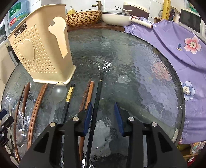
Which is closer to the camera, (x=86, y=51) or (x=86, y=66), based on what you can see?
(x=86, y=66)

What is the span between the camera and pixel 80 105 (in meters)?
0.134

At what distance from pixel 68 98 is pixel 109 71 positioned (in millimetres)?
112

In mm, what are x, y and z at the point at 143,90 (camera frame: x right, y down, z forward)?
(85, 16, 153)

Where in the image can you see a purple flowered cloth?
[180,51]

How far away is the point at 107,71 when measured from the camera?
0.188 meters

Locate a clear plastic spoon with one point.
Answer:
(57, 91)

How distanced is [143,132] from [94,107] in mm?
90

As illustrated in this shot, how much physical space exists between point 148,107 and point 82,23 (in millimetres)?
756

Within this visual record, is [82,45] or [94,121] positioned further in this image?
[82,45]

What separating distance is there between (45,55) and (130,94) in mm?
171

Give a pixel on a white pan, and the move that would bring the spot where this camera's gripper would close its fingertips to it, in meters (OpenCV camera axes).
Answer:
(116, 18), offset (0.102, -0.544, 0.331)

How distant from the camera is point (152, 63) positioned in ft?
0.704

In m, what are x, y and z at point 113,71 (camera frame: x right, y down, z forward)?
(0.024, -0.029, 0.188)

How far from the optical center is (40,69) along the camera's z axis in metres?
0.130

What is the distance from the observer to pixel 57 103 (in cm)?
13.4

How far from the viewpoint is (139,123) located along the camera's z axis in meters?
0.067

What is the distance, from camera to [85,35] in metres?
0.369

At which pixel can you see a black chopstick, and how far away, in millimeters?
(97,95), 146 millimeters

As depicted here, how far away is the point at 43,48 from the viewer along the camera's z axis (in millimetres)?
88

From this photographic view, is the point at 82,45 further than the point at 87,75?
Yes
